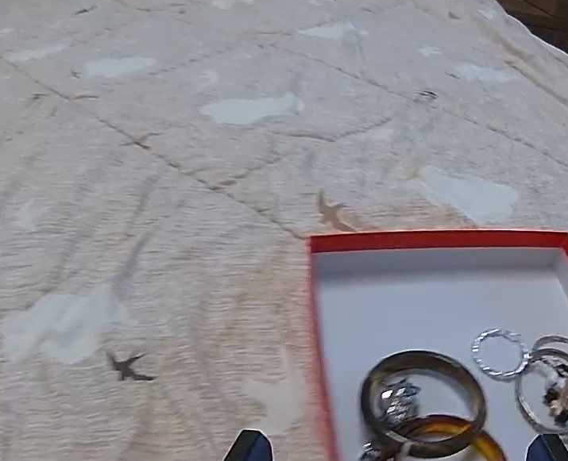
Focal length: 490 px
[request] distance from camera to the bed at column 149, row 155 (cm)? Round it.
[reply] Maybe 49 cm.
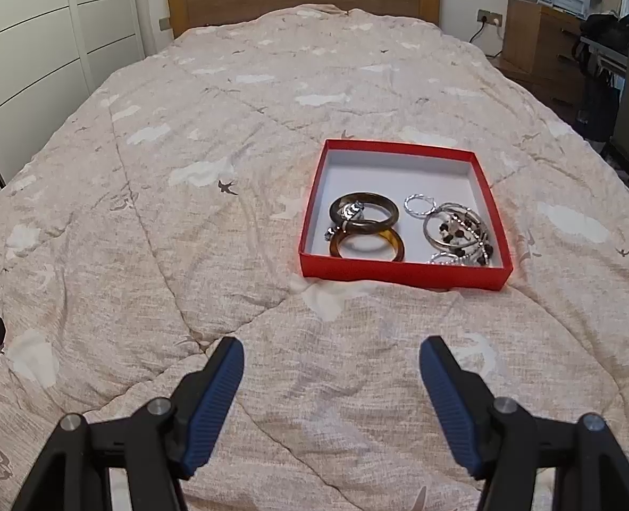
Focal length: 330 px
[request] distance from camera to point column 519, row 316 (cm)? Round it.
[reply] Maybe 26 cm.
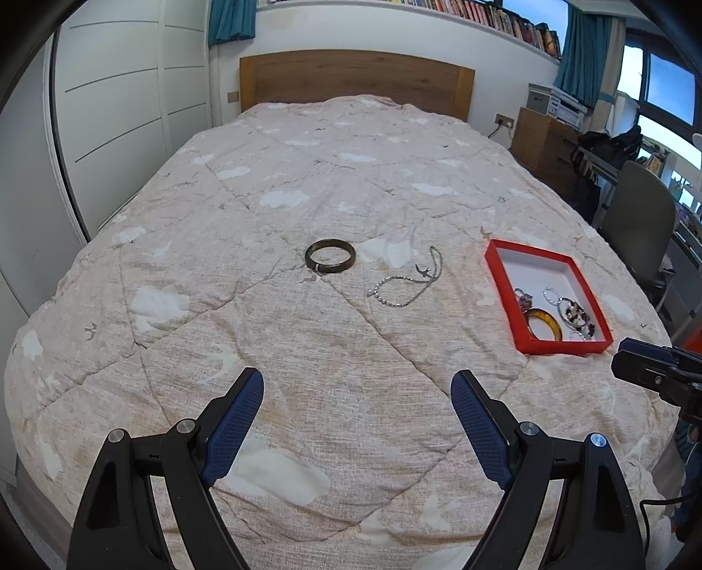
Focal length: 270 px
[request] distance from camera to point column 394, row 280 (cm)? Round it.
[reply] Maybe 37 cm.
